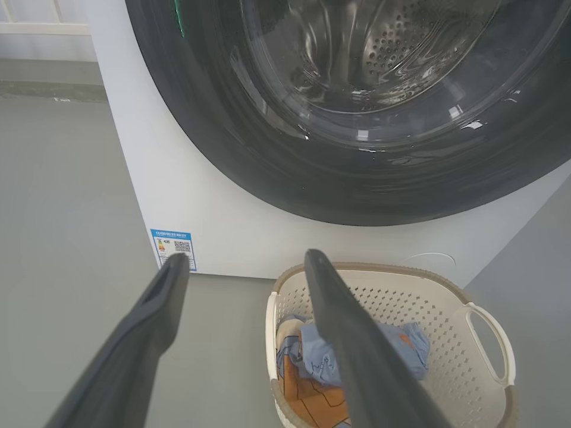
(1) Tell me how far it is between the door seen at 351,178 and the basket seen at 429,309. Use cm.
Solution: 26.7 cm
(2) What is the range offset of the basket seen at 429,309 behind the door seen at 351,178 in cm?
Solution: 12.4 cm
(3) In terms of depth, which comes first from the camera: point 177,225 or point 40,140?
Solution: point 177,225
